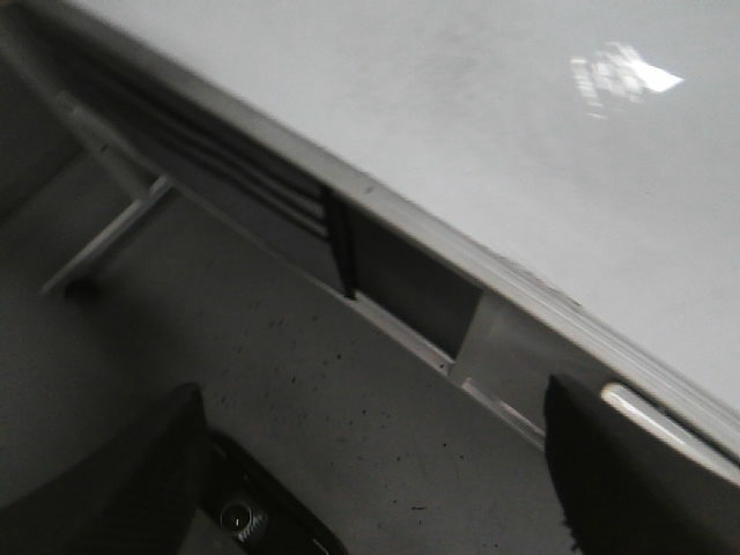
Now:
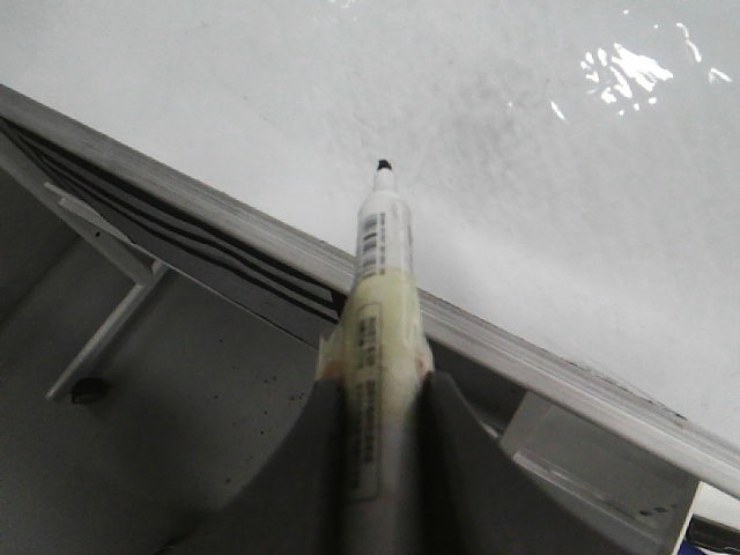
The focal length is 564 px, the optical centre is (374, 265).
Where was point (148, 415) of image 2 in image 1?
[137, 325]
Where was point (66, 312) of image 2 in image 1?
[64, 221]
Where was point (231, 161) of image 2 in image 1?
[250, 74]
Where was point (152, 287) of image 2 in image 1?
[149, 206]
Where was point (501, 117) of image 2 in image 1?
[467, 58]
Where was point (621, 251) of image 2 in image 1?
[543, 172]
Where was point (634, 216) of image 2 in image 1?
[555, 145]
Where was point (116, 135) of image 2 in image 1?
[152, 43]
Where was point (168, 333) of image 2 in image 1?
[160, 251]
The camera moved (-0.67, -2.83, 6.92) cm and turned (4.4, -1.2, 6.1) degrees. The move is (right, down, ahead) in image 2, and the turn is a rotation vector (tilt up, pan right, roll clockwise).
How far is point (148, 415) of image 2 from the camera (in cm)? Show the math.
Same point in image 1: (137, 325)
Lens distortion: small
Without the rotation = (137, 325) rotated by (-4.4, 1.2, -6.1) degrees = (158, 393)
Disparity in y = 393 - 415 = -22 px
Pixels from centre = 393 - 265 = 128 px
Depth = (focal length · move down - pixels from centre · move ahead) / disparity = (564 · (-2.83) - 128 · 6.92) / (-22) = (-1596.12 - 885.76) / (-22) = -2481.88 / (-22) = 112.8 cm
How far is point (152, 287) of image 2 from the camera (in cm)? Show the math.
Same point in image 1: (149, 206)
Lens distortion: small
Without the rotation = (149, 206) rotated by (-4.4, 1.2, -6.1) degrees = (161, 273)
Disparity in y = 273 - 287 = -14 px
Pixels from centre = 273 - 265 = 8 px
Depth = (focal length · move down - pixels from centre · move ahead) / disparity = (564 · (-2.83) - 8 · 6.92) / (-14) = (-1596.12 - 55.36) / (-14) = -1651.48 / (-14) = 118.0 cm
